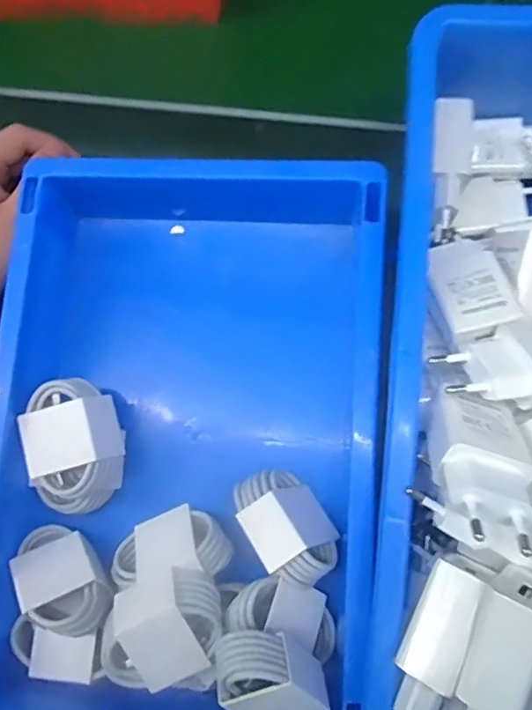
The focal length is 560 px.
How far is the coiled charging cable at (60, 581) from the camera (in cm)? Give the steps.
Edge pixels: (60, 525), (60, 634)
True size ≈ 6.0 cm
Apparent size = 634 − 525 = 109 px
Depth = focal length × true size / apparent size = 560 × 6.0 / 109 = 30.8 cm
